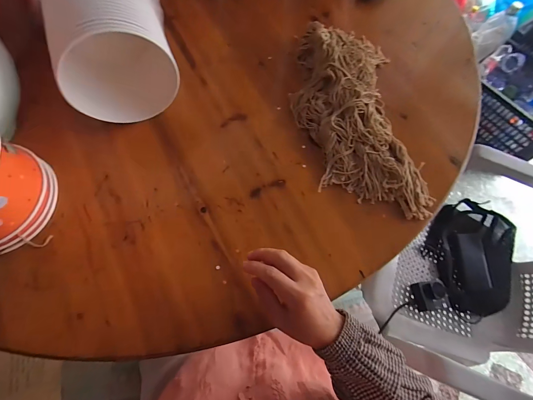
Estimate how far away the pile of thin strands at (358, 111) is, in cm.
48.6
